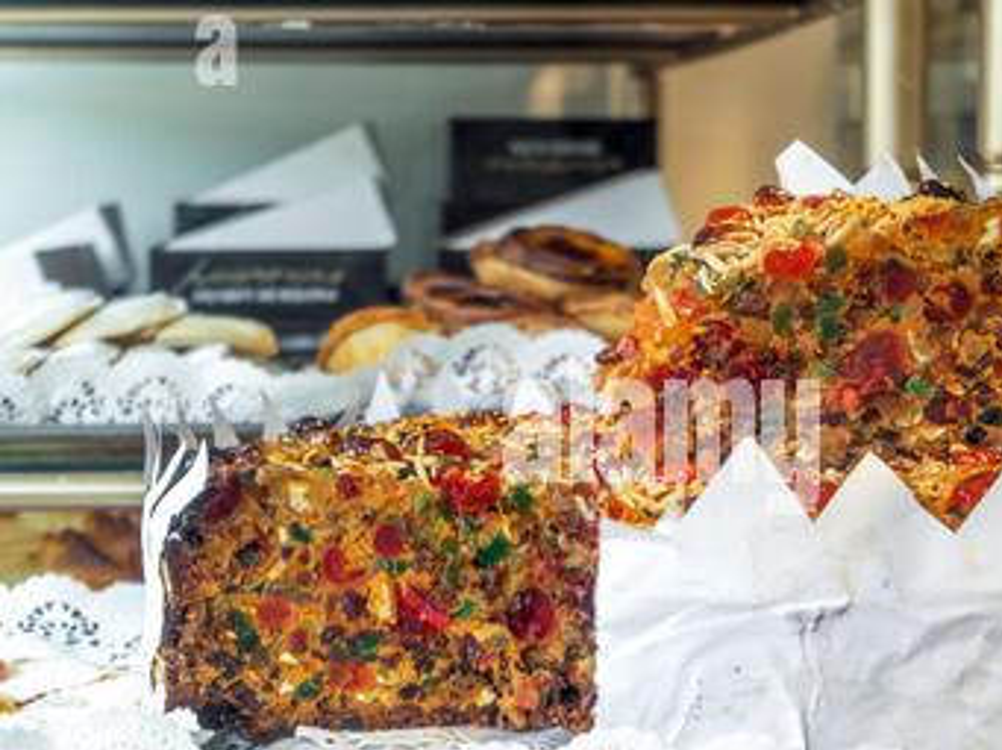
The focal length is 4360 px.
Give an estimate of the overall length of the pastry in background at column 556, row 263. 0.3ft
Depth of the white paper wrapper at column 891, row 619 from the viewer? 4.9ft
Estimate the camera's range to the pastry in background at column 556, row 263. 7.4ft
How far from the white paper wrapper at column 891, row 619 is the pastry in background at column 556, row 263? 2.6ft
